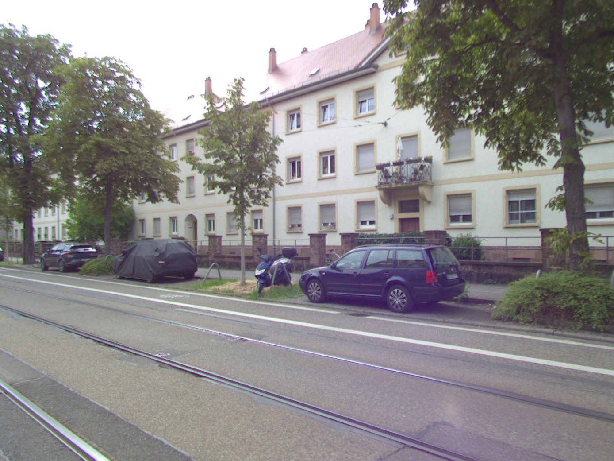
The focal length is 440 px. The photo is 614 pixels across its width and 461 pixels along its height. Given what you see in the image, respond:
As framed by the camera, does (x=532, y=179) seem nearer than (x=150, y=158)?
Yes

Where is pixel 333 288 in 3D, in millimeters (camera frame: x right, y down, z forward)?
(662, 1390, 10909)

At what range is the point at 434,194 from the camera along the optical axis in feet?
68.2

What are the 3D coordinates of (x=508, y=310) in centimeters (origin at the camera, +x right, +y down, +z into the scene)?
(389, 150, 835)

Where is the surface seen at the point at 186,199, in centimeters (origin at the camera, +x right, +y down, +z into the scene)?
(-961, -236, 3585)

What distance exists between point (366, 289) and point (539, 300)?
3652mm

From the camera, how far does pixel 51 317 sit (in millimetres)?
9313

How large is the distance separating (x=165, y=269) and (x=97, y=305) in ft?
19.1

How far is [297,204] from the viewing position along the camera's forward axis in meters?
27.2

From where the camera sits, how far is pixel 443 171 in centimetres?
2050

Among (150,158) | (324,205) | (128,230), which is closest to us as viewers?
(150,158)

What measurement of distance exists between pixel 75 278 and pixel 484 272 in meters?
18.4

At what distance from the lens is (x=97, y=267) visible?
21.7 metres

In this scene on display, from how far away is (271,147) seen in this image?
15.4 metres

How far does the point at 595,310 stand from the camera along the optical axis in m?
7.28

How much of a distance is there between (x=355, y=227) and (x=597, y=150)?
38.6 feet

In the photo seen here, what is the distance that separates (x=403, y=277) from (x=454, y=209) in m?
11.9

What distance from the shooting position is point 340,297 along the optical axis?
10.7 m

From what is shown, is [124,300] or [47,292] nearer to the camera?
[124,300]

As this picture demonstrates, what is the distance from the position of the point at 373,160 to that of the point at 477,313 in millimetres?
15053

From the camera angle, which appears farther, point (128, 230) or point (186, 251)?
point (128, 230)

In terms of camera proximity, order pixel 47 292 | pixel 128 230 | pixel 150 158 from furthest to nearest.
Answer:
pixel 128 230 > pixel 150 158 > pixel 47 292

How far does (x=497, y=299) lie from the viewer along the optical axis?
34.4 ft
